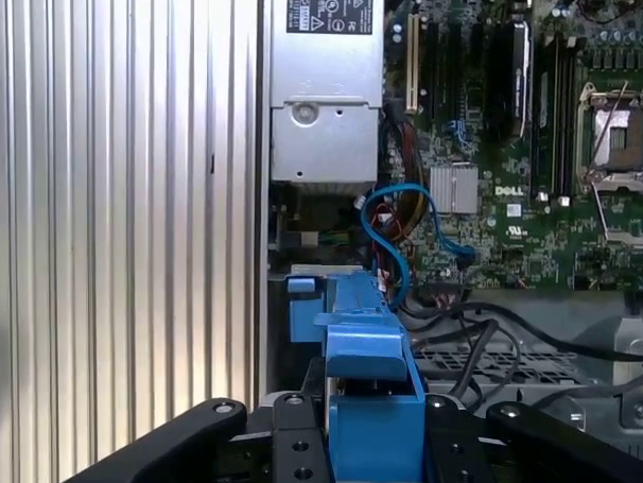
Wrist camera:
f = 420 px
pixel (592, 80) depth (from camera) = 39 centimeters
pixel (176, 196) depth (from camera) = 41 centimeters
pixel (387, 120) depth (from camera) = 34 centimeters
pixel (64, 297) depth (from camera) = 40 centimeters
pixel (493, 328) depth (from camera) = 23 centimeters
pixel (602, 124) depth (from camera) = 39 centimeters
